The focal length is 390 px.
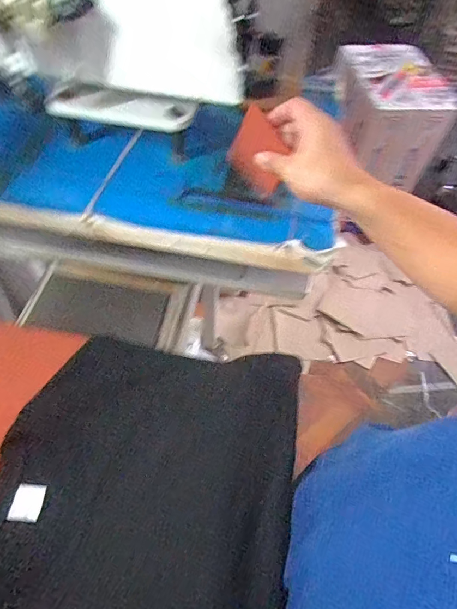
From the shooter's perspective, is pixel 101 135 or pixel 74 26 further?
pixel 101 135

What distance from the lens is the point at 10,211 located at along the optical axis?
0.526 meters

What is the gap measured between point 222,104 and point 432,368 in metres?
1.458

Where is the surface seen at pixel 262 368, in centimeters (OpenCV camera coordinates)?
(4.7, 8.8, 53.7)

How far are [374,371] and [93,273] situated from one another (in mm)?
1234

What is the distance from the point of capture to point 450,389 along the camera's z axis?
1.532m

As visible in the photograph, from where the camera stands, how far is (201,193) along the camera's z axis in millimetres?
521

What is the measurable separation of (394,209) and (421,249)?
0.158 feet

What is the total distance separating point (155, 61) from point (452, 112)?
1.416 meters

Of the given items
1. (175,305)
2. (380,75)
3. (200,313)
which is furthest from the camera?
(380,75)

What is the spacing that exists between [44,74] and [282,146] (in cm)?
30.5

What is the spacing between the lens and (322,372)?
1524 mm

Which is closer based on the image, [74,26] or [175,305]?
[74,26]

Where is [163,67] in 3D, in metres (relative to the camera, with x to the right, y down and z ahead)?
(-0.075, -0.276, 0.455)

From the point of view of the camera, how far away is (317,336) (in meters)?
1.604

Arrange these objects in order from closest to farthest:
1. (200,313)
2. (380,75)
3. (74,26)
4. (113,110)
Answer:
(74,26) → (113,110) → (200,313) → (380,75)

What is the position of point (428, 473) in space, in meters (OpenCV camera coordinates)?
(0.130, 0.110, 0.254)

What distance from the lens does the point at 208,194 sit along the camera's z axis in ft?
1.701

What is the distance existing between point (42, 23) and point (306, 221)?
0.352m

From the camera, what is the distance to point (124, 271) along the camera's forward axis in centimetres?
64.9

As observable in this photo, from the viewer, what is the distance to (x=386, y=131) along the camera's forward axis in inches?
59.02

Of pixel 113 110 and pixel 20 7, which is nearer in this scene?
pixel 20 7

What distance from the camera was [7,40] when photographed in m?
0.423
